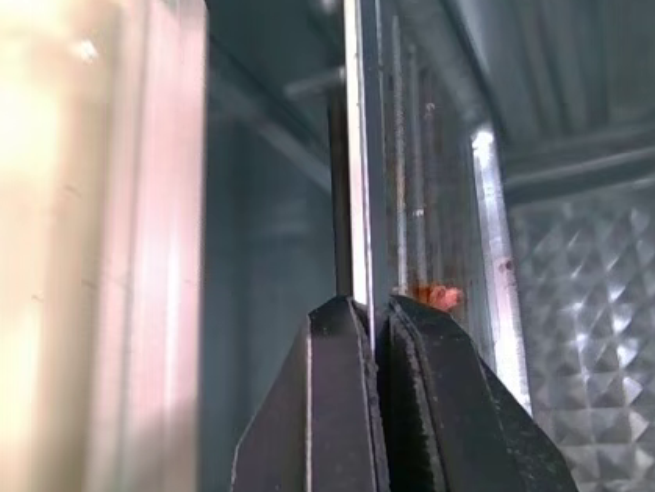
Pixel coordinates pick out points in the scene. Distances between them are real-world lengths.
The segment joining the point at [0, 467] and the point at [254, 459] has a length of ten centimetres.
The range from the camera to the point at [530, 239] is twenty-six centimetres.
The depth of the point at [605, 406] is twenty-three centimetres.
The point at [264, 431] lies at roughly seven centimetres from the camera.
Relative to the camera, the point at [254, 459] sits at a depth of six centimetres.
